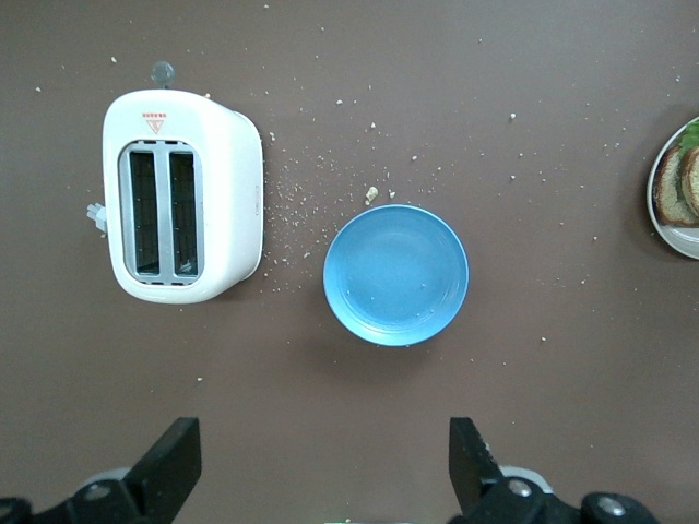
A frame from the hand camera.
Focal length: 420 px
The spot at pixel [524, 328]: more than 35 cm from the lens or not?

yes

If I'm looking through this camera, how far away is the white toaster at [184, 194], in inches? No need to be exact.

18 in

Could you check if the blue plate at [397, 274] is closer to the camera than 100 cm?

yes

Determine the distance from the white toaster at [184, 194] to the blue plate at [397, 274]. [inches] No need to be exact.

12 in

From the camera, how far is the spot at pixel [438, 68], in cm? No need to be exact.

55 cm

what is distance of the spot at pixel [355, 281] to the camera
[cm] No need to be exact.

60 cm

